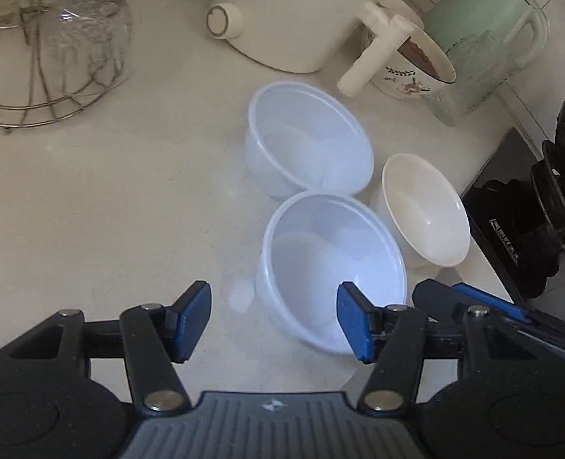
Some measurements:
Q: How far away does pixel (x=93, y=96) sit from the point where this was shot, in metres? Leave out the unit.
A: 0.269
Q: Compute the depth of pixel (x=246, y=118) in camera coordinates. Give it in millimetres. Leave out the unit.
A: 339
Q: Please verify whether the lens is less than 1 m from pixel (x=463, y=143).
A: yes
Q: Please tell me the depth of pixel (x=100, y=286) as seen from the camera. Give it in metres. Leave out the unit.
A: 0.217
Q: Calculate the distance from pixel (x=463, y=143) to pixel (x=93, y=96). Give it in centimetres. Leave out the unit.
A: 52.1
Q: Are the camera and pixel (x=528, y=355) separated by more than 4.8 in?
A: no
